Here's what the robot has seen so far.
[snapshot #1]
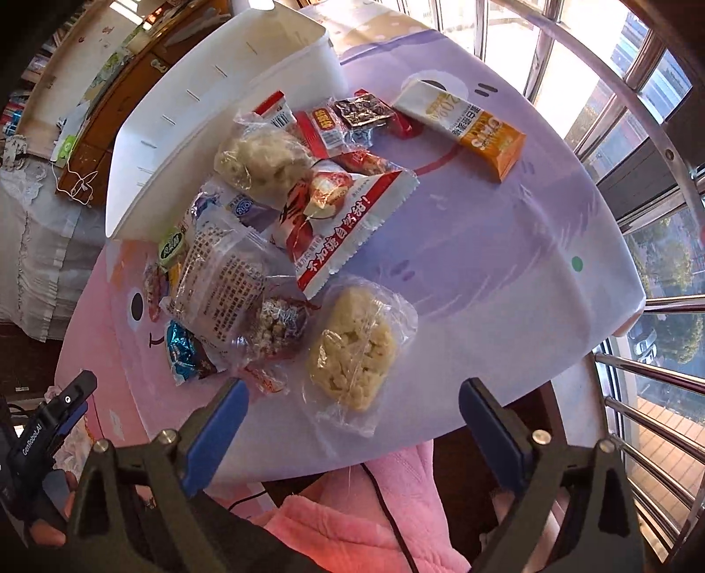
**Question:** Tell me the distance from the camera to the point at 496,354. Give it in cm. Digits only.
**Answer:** 18.4

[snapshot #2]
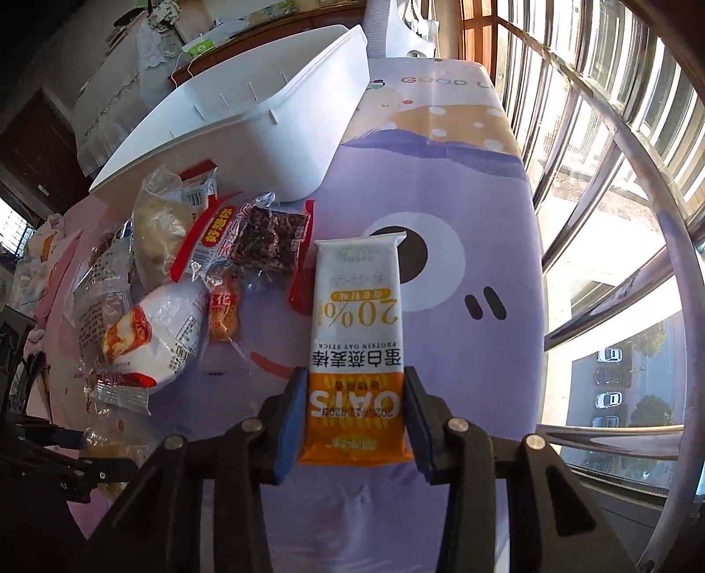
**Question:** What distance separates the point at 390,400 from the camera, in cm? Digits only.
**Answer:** 10.4

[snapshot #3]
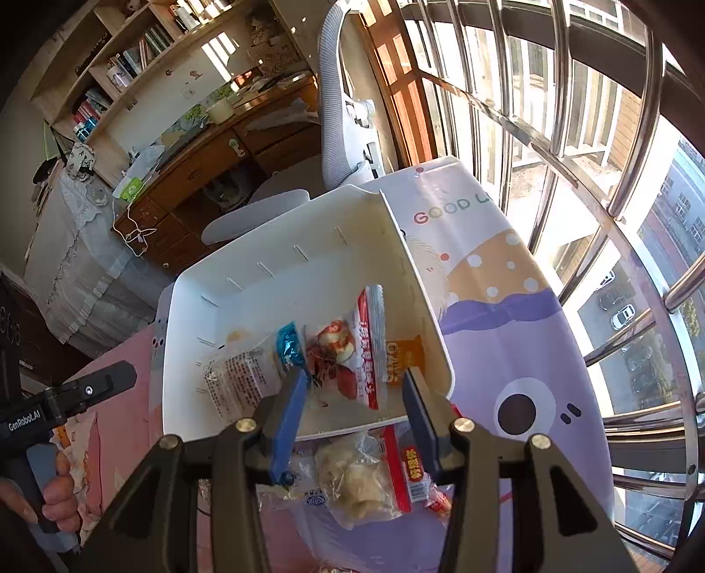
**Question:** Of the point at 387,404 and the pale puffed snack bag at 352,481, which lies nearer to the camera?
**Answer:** pale puffed snack bag at 352,481

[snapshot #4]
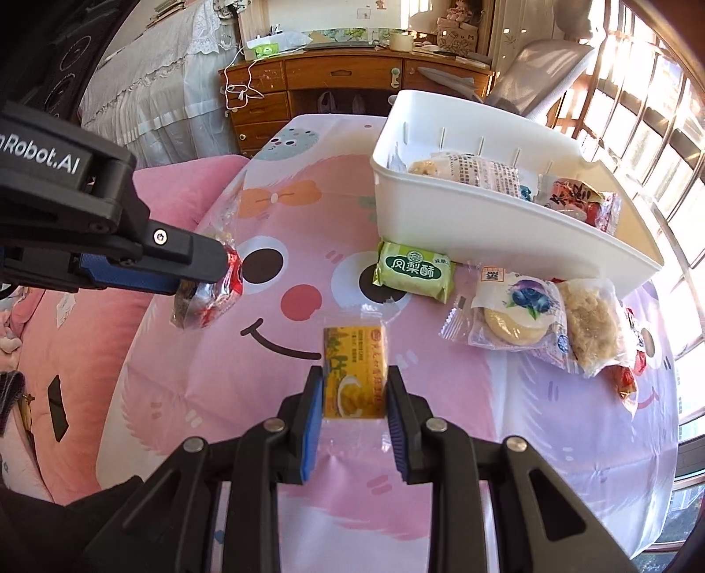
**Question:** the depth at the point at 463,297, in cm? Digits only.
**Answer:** 19.3

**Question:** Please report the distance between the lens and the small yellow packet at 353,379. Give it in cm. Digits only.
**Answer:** 11.0

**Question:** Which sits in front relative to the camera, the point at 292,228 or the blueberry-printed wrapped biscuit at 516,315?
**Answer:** blueberry-printed wrapped biscuit at 516,315

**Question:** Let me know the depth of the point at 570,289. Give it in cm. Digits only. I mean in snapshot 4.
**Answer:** 17.0

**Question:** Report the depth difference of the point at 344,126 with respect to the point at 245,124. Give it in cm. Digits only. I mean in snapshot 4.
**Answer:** -64.7

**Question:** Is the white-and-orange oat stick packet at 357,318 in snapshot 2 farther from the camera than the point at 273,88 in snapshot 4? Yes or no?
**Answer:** No

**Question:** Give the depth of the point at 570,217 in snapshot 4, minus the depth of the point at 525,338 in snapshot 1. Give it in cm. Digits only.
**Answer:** -3.6

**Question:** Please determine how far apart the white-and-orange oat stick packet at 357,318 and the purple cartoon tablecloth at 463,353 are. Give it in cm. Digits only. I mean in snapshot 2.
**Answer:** 5.8

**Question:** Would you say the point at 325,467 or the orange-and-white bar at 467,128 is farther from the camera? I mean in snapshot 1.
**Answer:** point at 325,467

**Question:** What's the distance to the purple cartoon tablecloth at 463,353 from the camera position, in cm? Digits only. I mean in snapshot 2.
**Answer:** 12.8

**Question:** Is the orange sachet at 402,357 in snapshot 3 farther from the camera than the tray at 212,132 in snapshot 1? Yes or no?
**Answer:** Yes

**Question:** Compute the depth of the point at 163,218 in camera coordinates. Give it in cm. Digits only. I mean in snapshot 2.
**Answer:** 14.5

